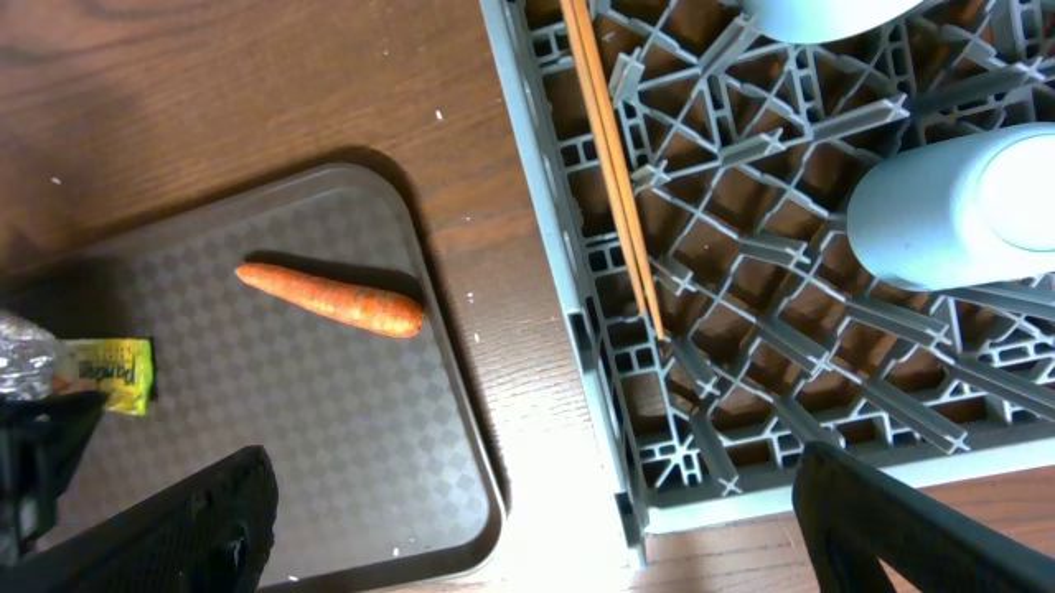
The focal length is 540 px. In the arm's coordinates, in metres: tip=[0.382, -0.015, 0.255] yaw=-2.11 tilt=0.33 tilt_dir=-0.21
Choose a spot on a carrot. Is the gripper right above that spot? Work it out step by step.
Carrot: at (375, 310)
Going straight down, the gripper lands at: (562, 326)
Error right in the image ≈ -0.125 m
Error up in the image ≈ -0.006 m (as if seen from straight overhead; perspective puts the point's pixel above the landing spot)
Image right, in the arm's axes = (cos(yaw), sin(yaw)) = (cos(-2.11), sin(-2.11)) = (-0.513, -0.858)
Image up, in the arm's axes = (-sin(yaw), cos(yaw)) = (0.858, -0.513)
Move = error right × image right + error up × image up = -0.125 × (-0.513, -0.858) + (-0.006) × (0.858, -0.513) = (0.059, 0.110) m
New position = tip + move = (0.382, -0.015) + (0.059, 0.110) = (0.441, 0.095) m
Length of the move = √(0.059² + 0.110²) = 0.125 m
Lined up (within 0.02 m)? 0.125 ≥ 0.02, so no
